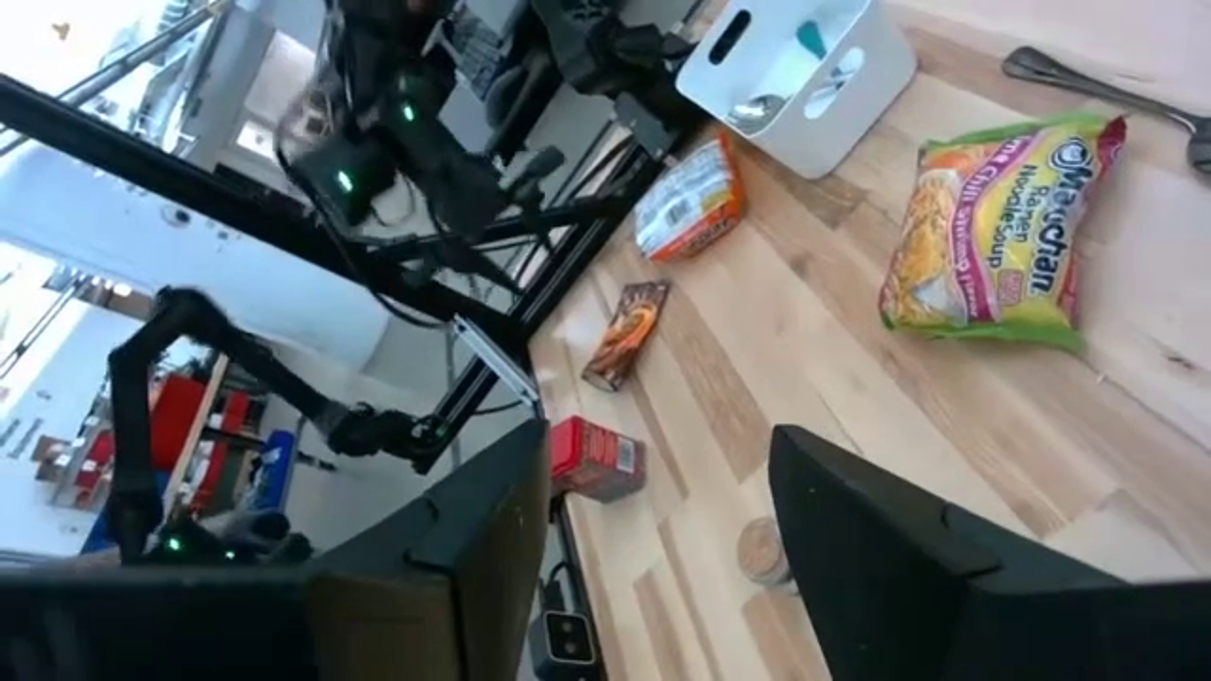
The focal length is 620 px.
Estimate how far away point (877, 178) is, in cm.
47.4
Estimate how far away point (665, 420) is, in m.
0.56
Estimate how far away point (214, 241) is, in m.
3.76
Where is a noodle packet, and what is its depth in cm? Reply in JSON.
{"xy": [994, 231], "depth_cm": 33.9}
